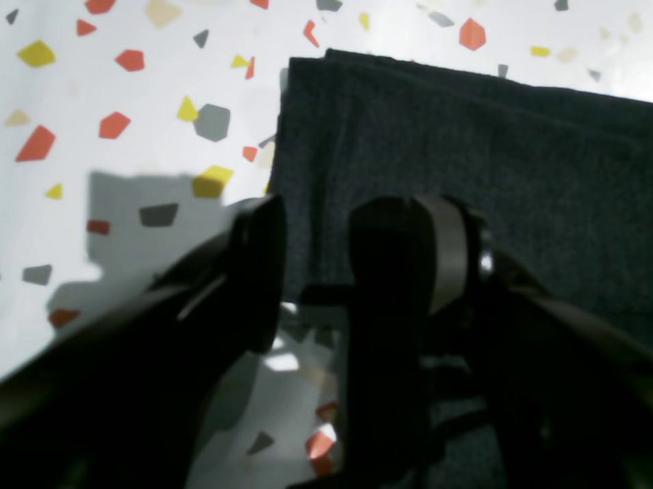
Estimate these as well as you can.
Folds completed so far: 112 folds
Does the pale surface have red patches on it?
Yes, the pale surface has red patches on it.
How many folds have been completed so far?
A total of 112 folds have been completed so far.
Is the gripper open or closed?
The gripper is open.
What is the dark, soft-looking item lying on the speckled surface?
A piece of dark fabric
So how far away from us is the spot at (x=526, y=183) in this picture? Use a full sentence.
The depth of the spot at (x=526, y=183) is 5.5 in.
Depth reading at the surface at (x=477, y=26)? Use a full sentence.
The estimated depth of the surface at (x=477, y=26) from the camera is 6.0 in.
